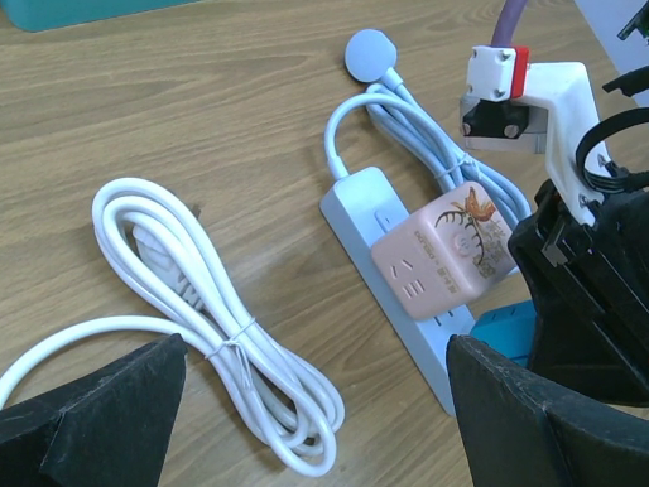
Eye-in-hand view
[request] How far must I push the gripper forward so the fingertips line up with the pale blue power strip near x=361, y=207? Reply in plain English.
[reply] I'd say 15.7 cm.
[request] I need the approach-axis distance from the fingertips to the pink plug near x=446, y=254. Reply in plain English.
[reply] 9.5 cm more.
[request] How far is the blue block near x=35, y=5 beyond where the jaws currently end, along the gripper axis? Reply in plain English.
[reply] Still 20.8 cm.
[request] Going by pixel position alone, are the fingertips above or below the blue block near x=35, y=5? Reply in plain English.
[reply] The fingertips appear below the blue block near x=35, y=5 in the photo.
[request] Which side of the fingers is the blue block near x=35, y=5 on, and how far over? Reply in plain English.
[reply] Should be 15.7 cm left.
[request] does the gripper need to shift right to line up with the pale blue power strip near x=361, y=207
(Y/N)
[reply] Y
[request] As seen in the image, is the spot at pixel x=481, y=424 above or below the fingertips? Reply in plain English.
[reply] The spot at pixel x=481, y=424 appears below the fingertips in the image.
